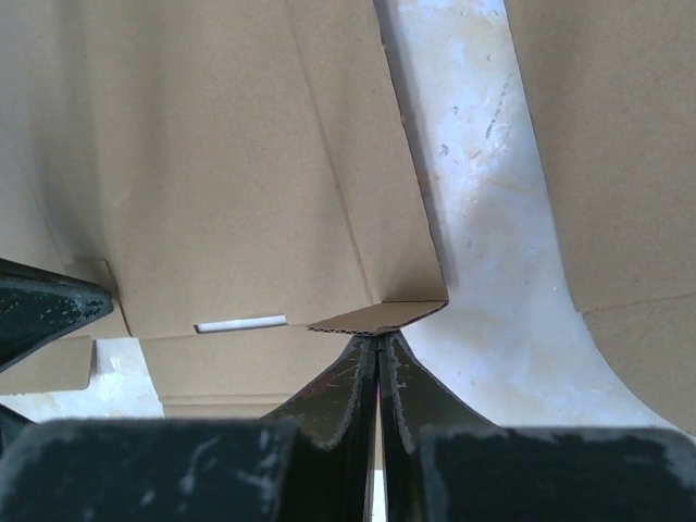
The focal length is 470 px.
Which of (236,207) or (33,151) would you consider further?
(33,151)

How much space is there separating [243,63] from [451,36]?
0.073m

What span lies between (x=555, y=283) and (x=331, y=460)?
11.7cm

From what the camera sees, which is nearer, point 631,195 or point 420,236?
point 631,195

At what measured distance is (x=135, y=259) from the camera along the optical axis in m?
0.220

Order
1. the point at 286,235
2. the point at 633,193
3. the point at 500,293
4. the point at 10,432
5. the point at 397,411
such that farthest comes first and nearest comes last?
the point at 10,432, the point at 286,235, the point at 500,293, the point at 633,193, the point at 397,411

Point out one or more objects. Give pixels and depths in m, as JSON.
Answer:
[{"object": "box", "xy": [235, 163], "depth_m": 0.179}]

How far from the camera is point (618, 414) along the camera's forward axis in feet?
0.466

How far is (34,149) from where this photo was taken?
0.748 ft

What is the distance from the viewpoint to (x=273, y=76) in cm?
16.1

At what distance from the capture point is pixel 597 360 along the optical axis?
0.459ft

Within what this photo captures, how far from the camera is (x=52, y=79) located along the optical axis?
0.209 m

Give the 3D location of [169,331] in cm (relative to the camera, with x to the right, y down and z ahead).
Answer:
(-8.2, 3.2, 22.5)

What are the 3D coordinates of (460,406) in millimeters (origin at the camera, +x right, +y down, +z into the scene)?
(20, 26, 81)

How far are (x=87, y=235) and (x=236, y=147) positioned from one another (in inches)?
3.96

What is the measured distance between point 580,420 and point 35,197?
10.12 inches

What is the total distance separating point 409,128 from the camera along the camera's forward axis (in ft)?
0.478

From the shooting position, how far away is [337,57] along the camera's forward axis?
14.9 cm
